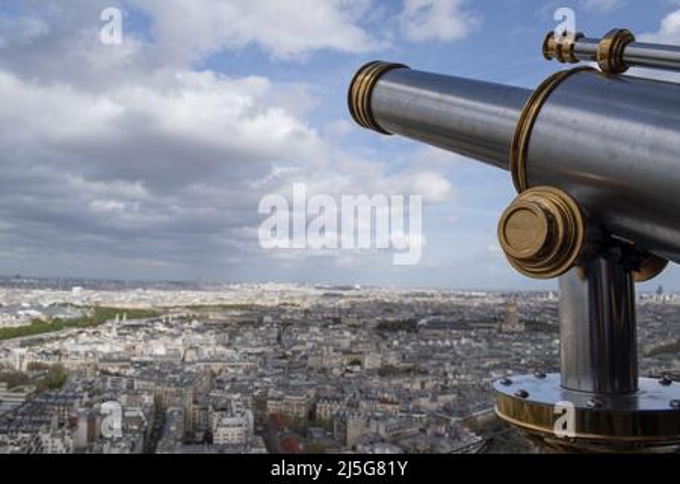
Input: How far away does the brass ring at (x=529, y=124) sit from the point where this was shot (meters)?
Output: ~1.080 meters
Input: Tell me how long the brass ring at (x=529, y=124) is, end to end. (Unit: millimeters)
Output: ~120 millimeters
